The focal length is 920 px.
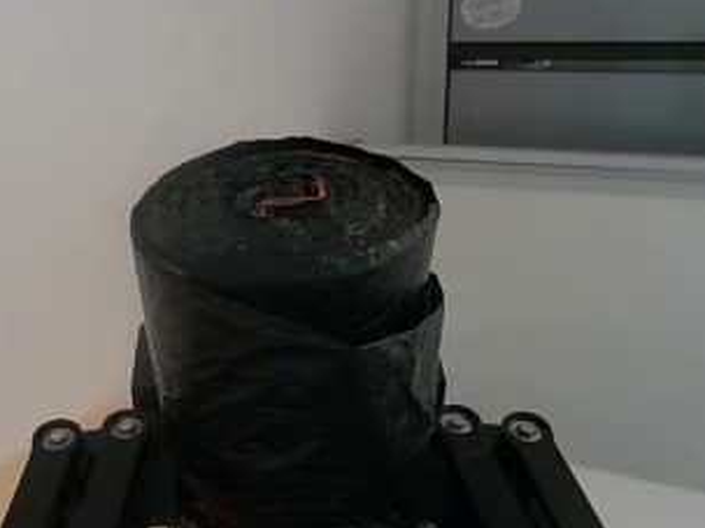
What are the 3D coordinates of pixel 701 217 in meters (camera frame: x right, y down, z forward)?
(0.294, -0.039, 0.814)

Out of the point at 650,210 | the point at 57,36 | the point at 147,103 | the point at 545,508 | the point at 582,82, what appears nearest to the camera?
the point at 545,508

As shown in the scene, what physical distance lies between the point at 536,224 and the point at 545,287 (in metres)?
0.060

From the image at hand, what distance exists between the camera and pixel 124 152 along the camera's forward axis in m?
0.628

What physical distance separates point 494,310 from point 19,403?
485 mm

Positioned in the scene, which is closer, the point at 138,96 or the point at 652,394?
the point at 138,96

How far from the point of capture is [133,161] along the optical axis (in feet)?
2.096

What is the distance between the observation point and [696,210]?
2.669 feet

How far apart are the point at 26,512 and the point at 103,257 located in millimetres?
505

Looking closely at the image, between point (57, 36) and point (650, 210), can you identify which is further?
point (650, 210)

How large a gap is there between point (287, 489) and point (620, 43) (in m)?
1.022

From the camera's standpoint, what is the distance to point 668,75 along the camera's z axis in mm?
1069

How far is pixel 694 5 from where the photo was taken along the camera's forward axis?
1041 mm

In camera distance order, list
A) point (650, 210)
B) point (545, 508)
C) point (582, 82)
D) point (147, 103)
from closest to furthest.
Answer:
point (545, 508) < point (147, 103) < point (650, 210) < point (582, 82)

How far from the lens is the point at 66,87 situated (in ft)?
1.822

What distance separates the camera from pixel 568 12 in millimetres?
1086

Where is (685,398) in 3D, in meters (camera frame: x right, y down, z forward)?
(0.295, 0.121, 0.853)

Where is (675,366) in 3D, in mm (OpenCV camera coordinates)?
(286, 92, 850)

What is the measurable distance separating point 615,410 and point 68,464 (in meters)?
0.791

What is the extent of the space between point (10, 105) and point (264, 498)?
1.407 feet

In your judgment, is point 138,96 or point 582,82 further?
point 582,82

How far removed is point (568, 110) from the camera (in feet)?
3.653

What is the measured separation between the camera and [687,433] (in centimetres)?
85.7
